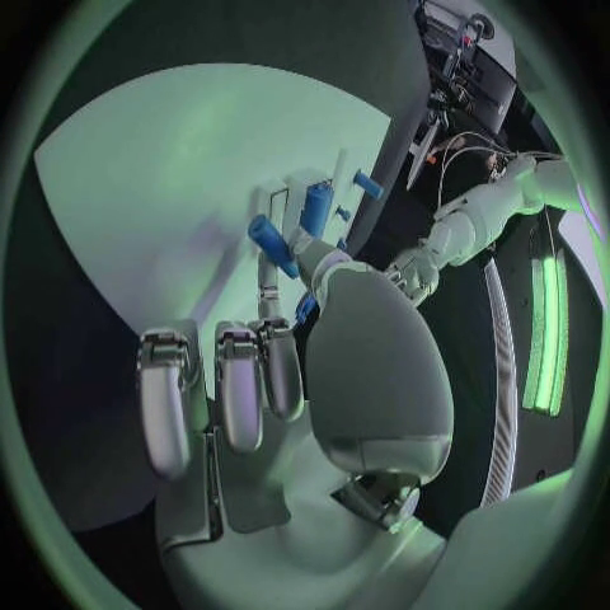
Prompt: How far apart, point to point, are the point at (249, 245) and the point at (172, 262)? (Unit: centimeters)
Response: 6.8 centimetres

Prompt: How far apart, point to point, are the point at (172, 240) and the point at (182, 170)? (Unit: centimeters)
Response: 3.4 centimetres

Prompt: How far apart, point to point, are the point at (252, 144) and the point at (151, 248)? (Unit: centimeters)
Response: 8.0 centimetres

Prompt: Compute the depth of the point at (249, 245) in camera coordinates. (Unit: centimeters)
Response: 14.3 centimetres

Prompt: Which would the camera see as farther away: the point at (328, 239) or the point at (172, 262)?
Response: The point at (328, 239)

Prompt: In this picture, how far from the camera is the point at (151, 248)? (Unit: centimeters)
Response: 7.3 centimetres

Prompt: Is the point at (182, 170) at less than 4 centimetres from the camera? Write 1 for yes and 0 for no.
Response: 0

